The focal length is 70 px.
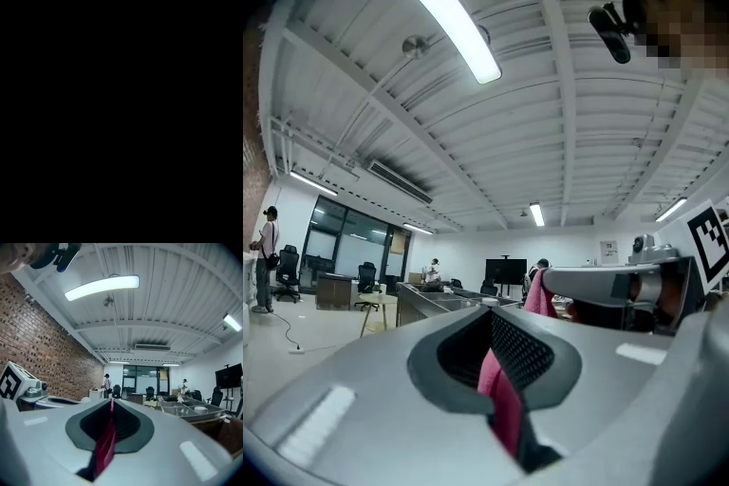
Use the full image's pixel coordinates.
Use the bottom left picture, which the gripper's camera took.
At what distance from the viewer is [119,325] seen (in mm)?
1817

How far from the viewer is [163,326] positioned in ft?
5.680

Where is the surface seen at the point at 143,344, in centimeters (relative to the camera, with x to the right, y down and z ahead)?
(89.0, -78.6, 275.9)

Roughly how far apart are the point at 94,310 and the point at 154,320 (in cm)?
168.6

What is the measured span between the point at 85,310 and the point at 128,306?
3.640ft

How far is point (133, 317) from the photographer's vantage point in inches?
67.73

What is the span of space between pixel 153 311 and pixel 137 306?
444 mm

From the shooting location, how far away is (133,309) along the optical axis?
1.494 meters

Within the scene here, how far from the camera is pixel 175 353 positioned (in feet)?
10.532

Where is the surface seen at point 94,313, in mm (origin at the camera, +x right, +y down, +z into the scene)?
(-717, -1348, 1550)

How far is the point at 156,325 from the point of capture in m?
1.748

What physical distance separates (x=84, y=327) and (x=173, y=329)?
2.703 meters

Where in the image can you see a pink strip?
[104, 446]

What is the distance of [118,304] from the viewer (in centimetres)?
138.4

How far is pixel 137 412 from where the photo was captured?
78 mm
